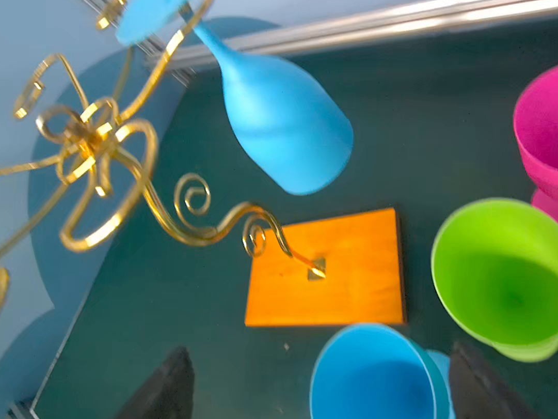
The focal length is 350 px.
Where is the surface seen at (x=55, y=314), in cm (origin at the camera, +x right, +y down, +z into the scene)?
(-45.9, 19.7, 80.9)

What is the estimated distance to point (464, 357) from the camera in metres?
0.088

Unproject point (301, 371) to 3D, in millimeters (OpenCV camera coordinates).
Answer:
(31, 177, 441)

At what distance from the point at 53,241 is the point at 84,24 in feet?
1.403

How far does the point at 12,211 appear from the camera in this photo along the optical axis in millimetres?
720

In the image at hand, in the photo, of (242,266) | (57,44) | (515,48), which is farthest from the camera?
(57,44)

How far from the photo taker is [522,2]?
35.7cm

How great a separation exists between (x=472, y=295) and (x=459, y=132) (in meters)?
0.241

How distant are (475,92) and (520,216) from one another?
27.0cm

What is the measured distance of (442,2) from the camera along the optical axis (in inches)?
16.24

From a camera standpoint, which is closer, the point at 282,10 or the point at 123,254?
the point at 282,10

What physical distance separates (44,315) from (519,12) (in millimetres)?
964

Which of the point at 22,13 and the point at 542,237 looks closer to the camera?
the point at 542,237

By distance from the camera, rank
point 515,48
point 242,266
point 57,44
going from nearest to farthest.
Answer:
1. point 515,48
2. point 242,266
3. point 57,44

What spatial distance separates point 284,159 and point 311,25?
0.397 metres

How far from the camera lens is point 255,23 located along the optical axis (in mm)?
645

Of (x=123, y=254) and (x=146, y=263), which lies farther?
(x=123, y=254)

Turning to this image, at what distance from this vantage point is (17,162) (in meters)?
0.709

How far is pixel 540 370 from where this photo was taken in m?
0.307

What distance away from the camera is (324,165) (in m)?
0.263

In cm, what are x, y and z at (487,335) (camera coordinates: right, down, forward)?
(13.5, 7.4, 22.2)

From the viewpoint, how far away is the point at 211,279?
58.2 cm

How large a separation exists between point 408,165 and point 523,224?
234 mm
